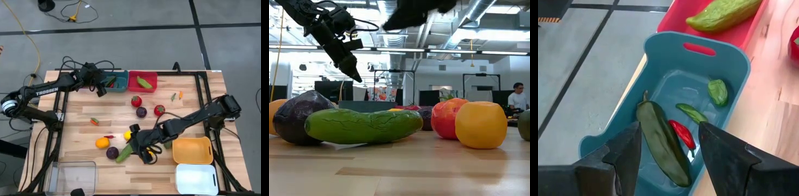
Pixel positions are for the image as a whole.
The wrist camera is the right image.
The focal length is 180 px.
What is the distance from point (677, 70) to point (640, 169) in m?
0.165

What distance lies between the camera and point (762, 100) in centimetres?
25.1

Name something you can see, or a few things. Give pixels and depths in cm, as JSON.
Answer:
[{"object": "dark green pepper", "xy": [660, 138], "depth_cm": 23.2}, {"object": "red chili", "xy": [683, 133], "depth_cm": 24.8}, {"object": "teal basket", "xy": [733, 59], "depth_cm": 21.4}]

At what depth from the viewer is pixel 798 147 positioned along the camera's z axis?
0.717 ft

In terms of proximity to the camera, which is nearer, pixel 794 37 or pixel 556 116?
pixel 794 37

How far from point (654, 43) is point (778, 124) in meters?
0.195

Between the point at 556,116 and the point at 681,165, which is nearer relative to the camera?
the point at 681,165

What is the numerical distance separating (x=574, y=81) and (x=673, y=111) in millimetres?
1534

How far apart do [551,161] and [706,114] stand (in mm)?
1457

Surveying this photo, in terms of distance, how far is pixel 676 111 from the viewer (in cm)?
27.5

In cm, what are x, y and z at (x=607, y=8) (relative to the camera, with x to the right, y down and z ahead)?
(-64.1, -93.7, 180.8)

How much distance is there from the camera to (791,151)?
219mm

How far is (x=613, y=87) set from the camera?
1376 millimetres

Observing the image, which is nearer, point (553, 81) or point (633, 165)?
point (633, 165)

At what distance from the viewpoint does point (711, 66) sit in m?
0.253

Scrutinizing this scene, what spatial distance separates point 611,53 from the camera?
1532 mm

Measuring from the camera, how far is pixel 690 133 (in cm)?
25.2

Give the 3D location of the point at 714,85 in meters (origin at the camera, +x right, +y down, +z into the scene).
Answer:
(0.064, -0.018, 0.250)
